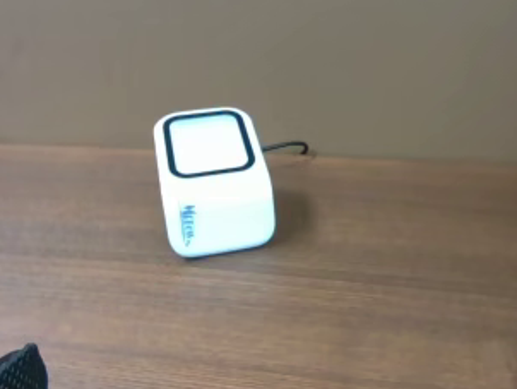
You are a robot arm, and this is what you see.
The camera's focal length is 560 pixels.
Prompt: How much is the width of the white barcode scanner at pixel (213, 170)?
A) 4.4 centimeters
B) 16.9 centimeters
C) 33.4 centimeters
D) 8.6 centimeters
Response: D) 8.6 centimeters

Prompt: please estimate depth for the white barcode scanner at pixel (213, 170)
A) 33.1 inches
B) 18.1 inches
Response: B) 18.1 inches

